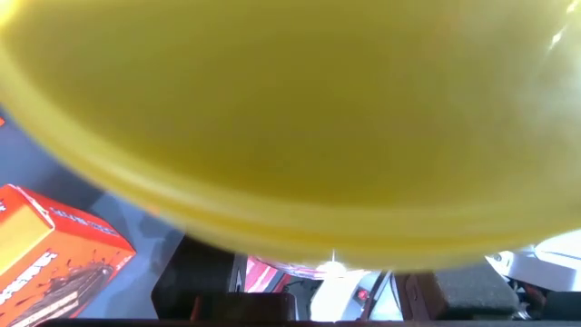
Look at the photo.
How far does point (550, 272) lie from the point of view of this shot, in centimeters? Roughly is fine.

Somewhere near 35 centimeters.

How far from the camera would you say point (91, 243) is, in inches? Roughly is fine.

Estimated at 7 inches.

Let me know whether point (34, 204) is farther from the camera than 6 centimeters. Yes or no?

Yes.

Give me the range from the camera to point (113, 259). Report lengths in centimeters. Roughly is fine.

The depth is 21 centimeters.

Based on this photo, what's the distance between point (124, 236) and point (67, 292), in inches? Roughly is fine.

About 2 inches, straight-line.

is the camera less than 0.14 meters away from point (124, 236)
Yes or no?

No.

